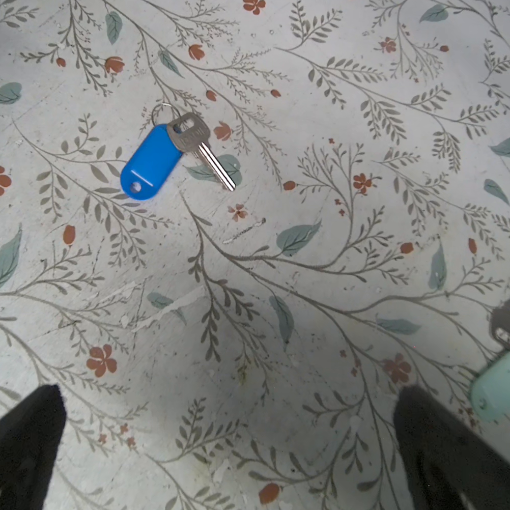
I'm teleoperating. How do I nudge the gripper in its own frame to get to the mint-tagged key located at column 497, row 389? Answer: The hand-frame displacement from the fingertips to the mint-tagged key located at column 497, row 389 is 16.0 cm right, 9.4 cm down and 7.3 cm forward.
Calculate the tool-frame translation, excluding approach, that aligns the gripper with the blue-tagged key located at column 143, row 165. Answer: To center the blue-tagged key located at column 143, row 165 on the tool axis, the gripper moves 4.7 cm left and 2.0 cm up.
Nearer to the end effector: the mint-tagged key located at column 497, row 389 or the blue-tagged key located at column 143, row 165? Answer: Of the blue-tagged key located at column 143, row 165 and the mint-tagged key located at column 497, row 389, the one closer to the gripper's fingertips is the blue-tagged key.
